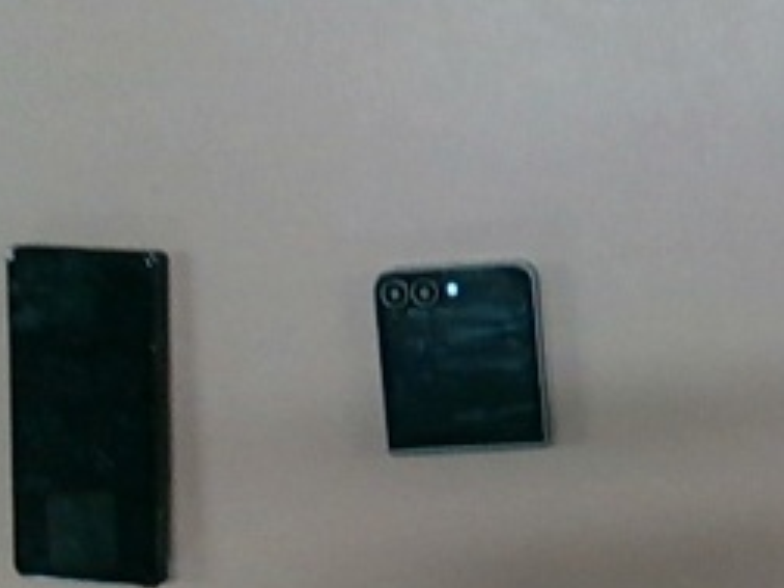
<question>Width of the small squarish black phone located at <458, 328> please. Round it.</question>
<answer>7 centimeters</answer>
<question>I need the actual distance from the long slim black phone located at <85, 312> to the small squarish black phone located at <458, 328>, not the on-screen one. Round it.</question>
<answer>17 centimeters</answer>
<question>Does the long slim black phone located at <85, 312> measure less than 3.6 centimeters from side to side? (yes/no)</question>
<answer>no</answer>
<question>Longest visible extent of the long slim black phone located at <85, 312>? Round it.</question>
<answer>16 centimeters</answer>
